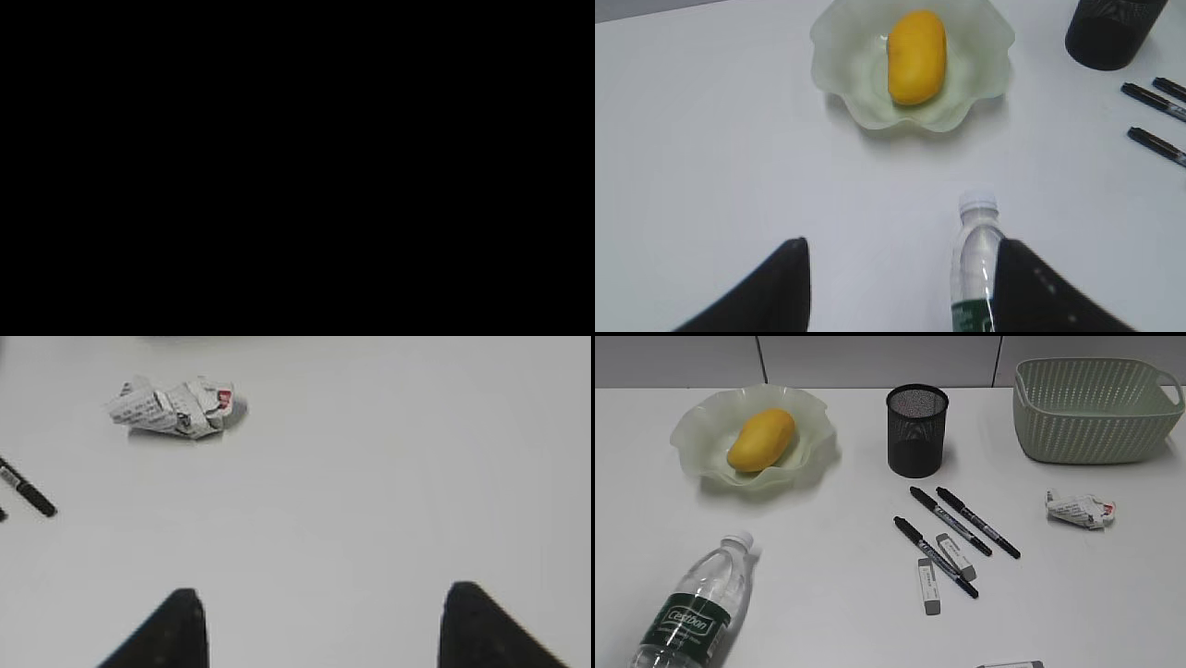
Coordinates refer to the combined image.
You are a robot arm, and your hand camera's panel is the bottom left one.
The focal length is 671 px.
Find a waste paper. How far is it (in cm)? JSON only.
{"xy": [175, 408], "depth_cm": 43.5}
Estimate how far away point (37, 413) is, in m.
0.469
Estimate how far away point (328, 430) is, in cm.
43.8
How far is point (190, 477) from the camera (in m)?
0.423
